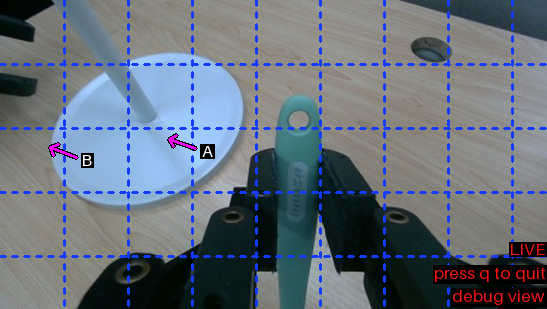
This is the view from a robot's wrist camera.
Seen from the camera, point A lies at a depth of 290 millimetres.
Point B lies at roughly 304 millimetres from the camera.
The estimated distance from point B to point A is 137 millimetres.
